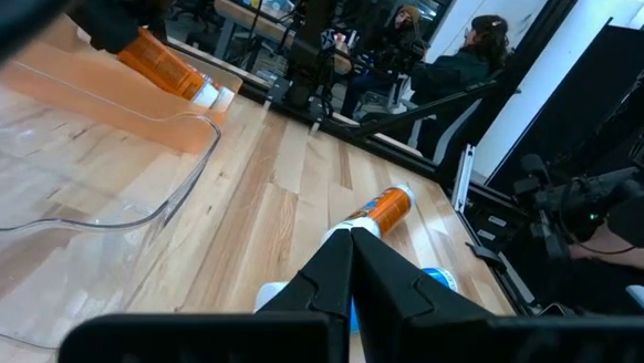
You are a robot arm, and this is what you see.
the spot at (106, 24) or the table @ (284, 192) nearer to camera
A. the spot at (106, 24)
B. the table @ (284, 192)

A.

